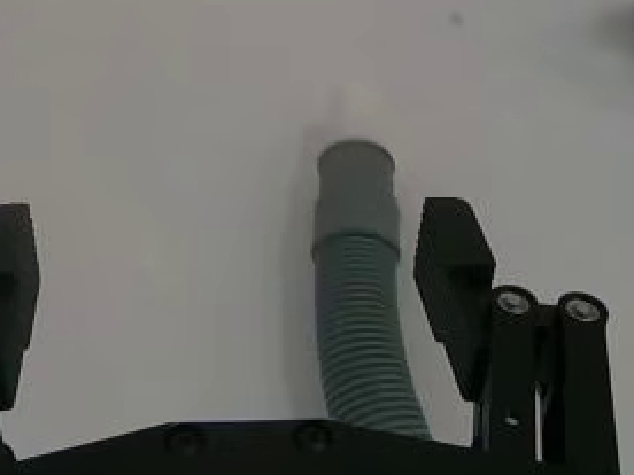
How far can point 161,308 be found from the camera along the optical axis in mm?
282

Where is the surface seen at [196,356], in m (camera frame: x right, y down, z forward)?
(-0.036, 0.035, 0.273)

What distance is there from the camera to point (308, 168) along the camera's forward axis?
0.315 m

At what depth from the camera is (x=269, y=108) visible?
333 mm

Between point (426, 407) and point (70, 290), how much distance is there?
0.374 ft

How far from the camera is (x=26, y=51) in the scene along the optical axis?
349 mm

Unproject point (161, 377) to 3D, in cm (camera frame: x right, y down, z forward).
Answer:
(-4.6, 4.1, 26.9)

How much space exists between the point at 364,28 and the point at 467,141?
6.9 centimetres

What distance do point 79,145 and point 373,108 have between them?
0.108 metres

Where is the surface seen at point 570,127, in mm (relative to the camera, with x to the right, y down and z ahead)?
(86, -38, 320)

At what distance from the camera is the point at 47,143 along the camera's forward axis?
0.321 metres

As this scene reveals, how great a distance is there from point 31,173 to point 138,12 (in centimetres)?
9.2

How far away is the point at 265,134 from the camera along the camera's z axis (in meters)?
0.325

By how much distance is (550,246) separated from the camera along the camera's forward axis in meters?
0.293

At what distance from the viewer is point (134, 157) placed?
31.9cm

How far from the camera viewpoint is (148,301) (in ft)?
0.929

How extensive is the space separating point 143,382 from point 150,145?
94 mm

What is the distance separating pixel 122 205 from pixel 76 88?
0.204ft
